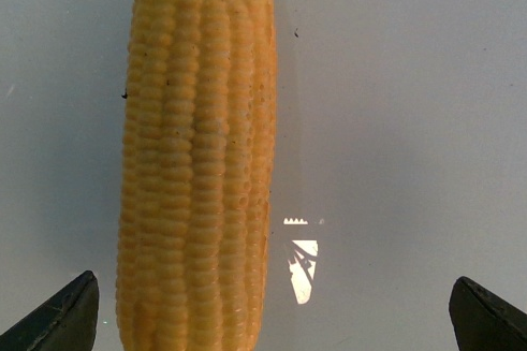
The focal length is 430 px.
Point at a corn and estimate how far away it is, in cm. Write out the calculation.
Position in the image: (196, 157)
Edge pixels: (123, 154), (272, 161)
Apparent span = √((272 - 123)² + (161 - 154)²) = 149 px
Actual span ≈ 4.3 cm
Distance from the camera = focal length × actual span / apparent span = 430 × 4.3 / 149 = 12.4 cm
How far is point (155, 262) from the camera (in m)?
0.12
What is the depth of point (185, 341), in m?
0.12
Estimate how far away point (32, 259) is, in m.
0.18
